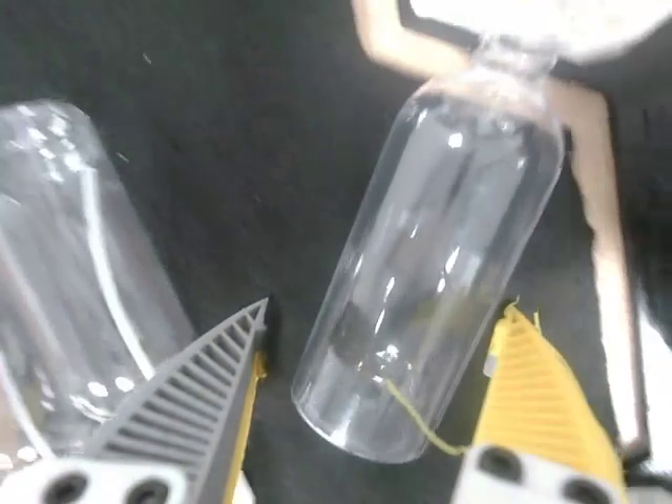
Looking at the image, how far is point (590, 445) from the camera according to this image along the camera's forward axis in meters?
0.084

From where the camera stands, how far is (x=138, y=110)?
184 millimetres

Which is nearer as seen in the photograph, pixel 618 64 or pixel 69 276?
pixel 618 64

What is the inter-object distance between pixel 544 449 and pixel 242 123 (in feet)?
0.444

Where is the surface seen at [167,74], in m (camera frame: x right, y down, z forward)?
(-0.058, -0.064, 0.180)

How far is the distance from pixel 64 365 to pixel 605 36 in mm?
206

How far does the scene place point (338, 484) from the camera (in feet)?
0.559

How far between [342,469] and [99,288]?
11.0 cm

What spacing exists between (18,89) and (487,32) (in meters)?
0.188

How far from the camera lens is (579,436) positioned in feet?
0.283

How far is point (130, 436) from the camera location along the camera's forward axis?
0.084 meters

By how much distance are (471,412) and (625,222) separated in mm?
73

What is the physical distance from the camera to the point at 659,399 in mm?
138

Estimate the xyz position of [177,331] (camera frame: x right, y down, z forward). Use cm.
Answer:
(-5.5, 3.3, 18.1)

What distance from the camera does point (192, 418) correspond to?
0.301ft

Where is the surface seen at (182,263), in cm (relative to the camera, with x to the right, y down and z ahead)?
(-5.4, 0.7, 18.2)

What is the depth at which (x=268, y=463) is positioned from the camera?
0.584ft

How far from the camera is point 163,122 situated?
0.594 ft

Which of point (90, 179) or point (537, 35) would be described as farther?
point (90, 179)

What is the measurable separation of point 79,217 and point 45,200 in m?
0.014

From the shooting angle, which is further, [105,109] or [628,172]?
[105,109]
